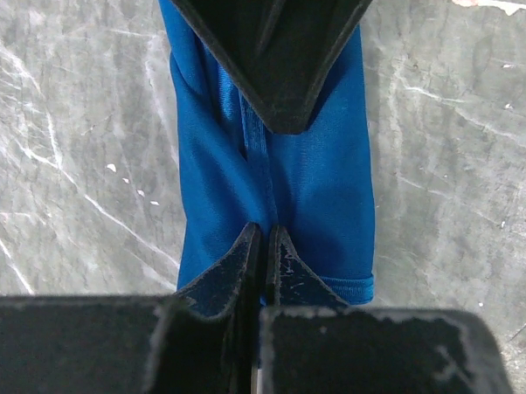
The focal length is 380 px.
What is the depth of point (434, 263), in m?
0.145
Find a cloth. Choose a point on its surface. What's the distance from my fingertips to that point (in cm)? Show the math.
Where the fingertips would meet: at (269, 231), depth ≈ 14.9 cm
Cloth: at (266, 179), depth ≈ 14.8 cm
Ahead = object depth - fingertip depth = 14.8 - 14.9 = -0.1 cm
Right of the fingertips ≈ -0.1 cm
Down from the fingertips ≈ -2.0 cm
Distance = sqrt(ahead^2 + right^2 + down^2) = sqrt((-0.1)^2 + (-0.1)^2 + (-2.0)^2) = 2.0 cm
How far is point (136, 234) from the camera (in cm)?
19.0
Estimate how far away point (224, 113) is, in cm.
15.0
